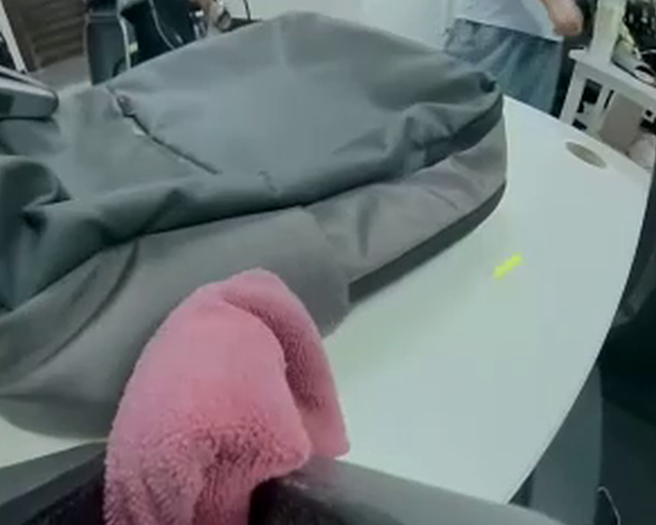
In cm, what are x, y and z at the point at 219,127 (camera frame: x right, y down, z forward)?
(-7.8, -10.7, 24.9)

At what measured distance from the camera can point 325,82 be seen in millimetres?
302

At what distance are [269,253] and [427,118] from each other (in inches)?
6.62

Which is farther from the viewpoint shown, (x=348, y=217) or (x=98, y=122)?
(x=98, y=122)

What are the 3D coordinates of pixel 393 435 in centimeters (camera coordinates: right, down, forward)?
(3.6, 8.2, 16.4)

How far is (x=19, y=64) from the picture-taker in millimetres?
2770

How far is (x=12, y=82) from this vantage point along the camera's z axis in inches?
7.43

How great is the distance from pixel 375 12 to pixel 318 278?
3.587 m

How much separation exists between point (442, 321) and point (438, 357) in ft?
0.087

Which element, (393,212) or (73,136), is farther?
(73,136)

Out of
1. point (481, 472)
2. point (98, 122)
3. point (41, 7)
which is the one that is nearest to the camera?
point (481, 472)

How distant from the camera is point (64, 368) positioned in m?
0.091

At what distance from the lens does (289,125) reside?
0.259 meters

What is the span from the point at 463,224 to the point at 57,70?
15.708ft

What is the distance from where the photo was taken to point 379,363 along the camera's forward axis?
0.628ft

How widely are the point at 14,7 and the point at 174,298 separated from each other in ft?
19.459

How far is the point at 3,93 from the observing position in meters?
0.175

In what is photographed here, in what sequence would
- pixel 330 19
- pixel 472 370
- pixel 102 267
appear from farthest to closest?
pixel 330 19, pixel 472 370, pixel 102 267

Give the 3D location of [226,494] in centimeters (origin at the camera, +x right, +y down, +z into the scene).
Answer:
(-1.9, 5.4, 6.7)

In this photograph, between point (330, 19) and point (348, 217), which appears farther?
point (330, 19)

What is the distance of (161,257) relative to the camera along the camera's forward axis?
0.117 meters

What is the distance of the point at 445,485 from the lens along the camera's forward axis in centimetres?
15.0

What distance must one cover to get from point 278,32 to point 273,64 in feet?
0.197
